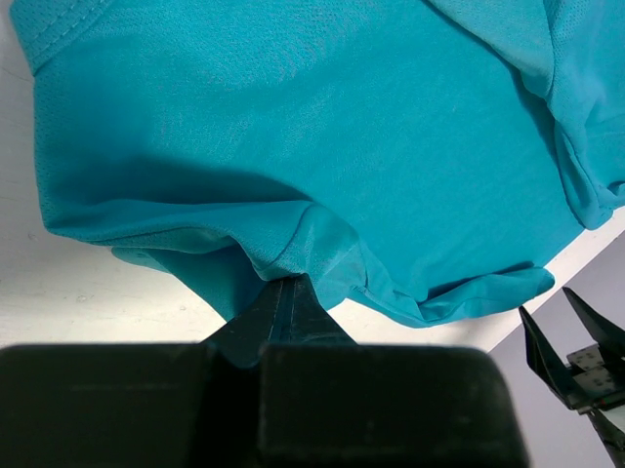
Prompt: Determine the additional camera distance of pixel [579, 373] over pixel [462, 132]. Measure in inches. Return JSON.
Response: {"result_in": 7.4}

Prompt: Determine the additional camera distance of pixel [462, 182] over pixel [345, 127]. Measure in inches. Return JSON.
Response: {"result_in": 3.5}

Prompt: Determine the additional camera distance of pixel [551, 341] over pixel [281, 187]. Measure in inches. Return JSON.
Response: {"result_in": 21.7}

